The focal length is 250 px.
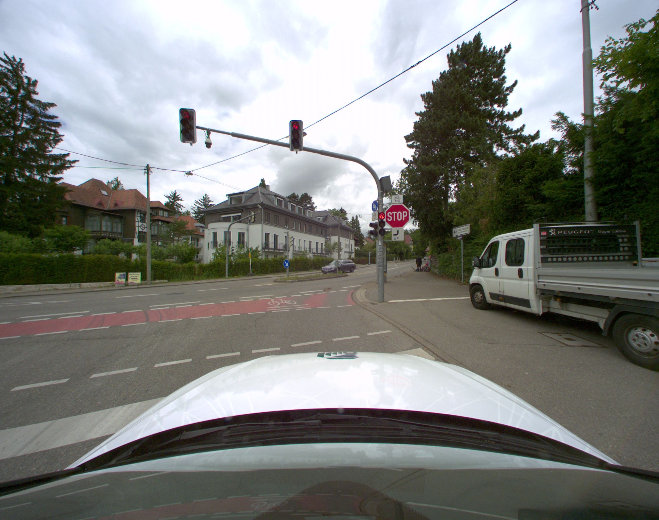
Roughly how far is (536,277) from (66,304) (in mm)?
15529

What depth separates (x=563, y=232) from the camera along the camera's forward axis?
509cm

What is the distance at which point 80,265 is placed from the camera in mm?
19429

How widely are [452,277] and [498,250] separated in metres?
10.3

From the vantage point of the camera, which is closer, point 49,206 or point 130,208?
point 49,206

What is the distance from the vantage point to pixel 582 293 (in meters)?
4.13

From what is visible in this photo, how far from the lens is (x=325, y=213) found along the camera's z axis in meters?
66.1

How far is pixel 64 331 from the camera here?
5.60 metres

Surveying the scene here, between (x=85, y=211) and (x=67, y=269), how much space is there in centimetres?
2894

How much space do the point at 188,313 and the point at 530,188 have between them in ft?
39.0

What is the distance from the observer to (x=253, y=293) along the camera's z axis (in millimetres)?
11165

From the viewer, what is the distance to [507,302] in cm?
611

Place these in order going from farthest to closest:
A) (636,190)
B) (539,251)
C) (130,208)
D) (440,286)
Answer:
(130,208) > (440,286) > (636,190) > (539,251)

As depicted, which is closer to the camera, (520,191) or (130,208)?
(520,191)

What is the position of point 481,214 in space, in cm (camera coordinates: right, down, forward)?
(764, -222, 1274)

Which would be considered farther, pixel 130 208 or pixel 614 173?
pixel 130 208

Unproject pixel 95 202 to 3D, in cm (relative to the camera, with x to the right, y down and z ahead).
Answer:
(-4002, -926, 4128)

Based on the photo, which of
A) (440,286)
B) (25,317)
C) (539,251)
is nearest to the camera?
(539,251)

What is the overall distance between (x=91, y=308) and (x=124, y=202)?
4593 centimetres

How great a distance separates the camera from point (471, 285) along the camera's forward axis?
781 centimetres

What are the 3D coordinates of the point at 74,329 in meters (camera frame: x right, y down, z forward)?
(-5.97, 1.62, 5.67)

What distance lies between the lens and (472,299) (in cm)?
759

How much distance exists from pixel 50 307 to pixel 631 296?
51.0 ft
